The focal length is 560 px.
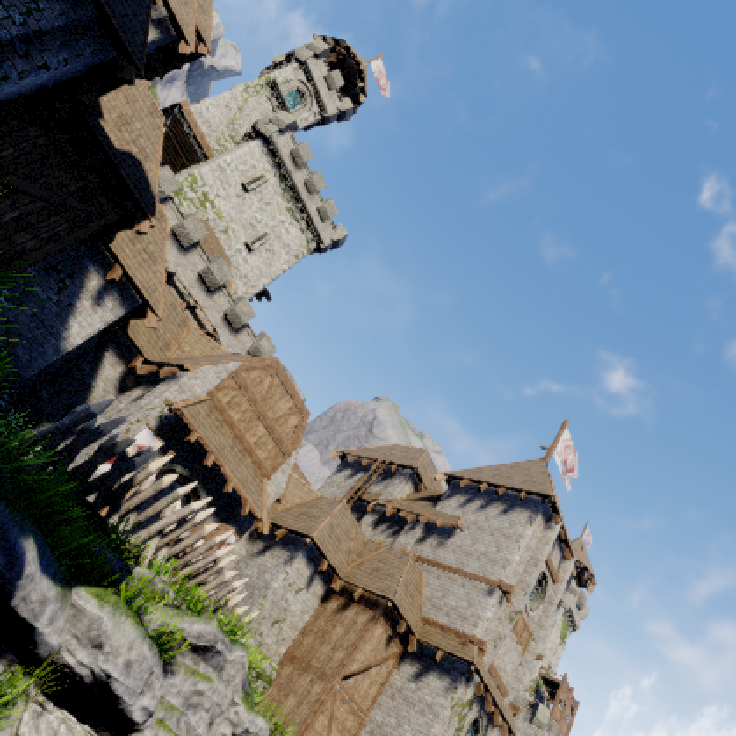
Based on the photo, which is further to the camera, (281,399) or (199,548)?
(281,399)

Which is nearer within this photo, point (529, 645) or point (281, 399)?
point (281, 399)

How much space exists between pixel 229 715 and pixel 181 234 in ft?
92.9

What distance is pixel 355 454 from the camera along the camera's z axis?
3782cm

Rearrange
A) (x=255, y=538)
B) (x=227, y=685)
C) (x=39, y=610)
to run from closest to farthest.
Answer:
(x=39, y=610) → (x=227, y=685) → (x=255, y=538)

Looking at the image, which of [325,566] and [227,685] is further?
[325,566]

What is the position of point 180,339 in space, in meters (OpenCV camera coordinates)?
(-7.45, -1.14, 24.08)

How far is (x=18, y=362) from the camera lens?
16773mm

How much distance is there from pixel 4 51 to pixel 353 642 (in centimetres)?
2155

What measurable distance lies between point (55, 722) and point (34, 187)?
10.9 m

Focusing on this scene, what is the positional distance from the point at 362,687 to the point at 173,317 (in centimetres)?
1697

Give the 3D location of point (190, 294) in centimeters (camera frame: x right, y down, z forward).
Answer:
(-1013, -433, 3457)

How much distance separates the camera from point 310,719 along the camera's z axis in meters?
21.4

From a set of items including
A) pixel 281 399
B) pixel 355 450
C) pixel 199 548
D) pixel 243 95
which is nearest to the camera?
pixel 199 548

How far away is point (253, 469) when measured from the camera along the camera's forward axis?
2236cm

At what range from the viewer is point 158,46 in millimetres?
20149

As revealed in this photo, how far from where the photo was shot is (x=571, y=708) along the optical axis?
60472 mm

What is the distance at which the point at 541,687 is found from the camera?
60961mm

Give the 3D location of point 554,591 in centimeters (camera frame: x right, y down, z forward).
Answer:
(1005, 1193, 2913)

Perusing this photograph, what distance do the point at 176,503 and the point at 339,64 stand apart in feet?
183

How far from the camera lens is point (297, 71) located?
167ft

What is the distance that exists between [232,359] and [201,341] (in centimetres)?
313

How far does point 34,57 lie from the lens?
1111cm
